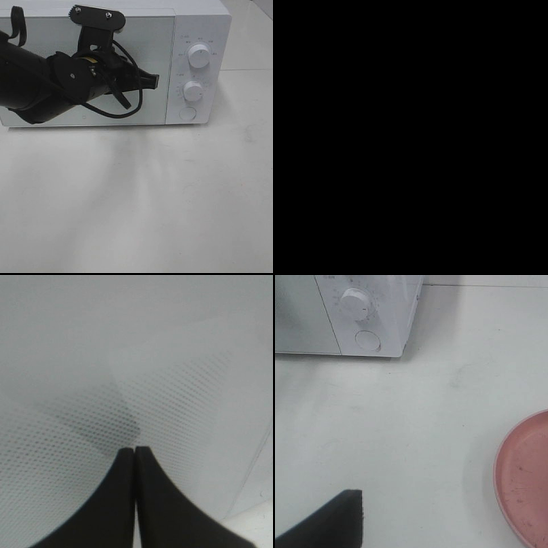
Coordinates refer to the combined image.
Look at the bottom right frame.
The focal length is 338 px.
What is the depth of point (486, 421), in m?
0.462
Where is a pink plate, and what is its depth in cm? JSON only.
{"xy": [529, 485], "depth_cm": 39.7}
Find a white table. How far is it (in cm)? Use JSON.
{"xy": [448, 411], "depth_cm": 47.4}
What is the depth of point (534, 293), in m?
0.660
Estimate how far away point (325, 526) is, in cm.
9.0
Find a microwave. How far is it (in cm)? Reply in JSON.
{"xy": [332, 312], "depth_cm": 45.9}
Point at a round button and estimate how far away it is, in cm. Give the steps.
Position in the image: (367, 341)
Edge pixels: (356, 341), (379, 341)
Apparent span = 379 − 356 = 23 px
Actual span ≈ 3.5 cm
Distance from the camera = focal length × actual span / apparent span = 338 × 3.5 / 23 = 51.4 cm
